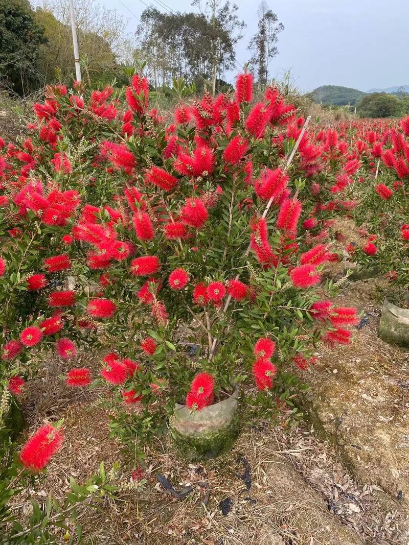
Can I get the width of the green plant pot at (206, 429)? (Unit: meters) Roughly is fine. Answer: 0.3 metres
Find the distance between the green plant pot at (206, 429) and the camera. (Unit: meters) Roughly is fine. Answer: 1.7 metres
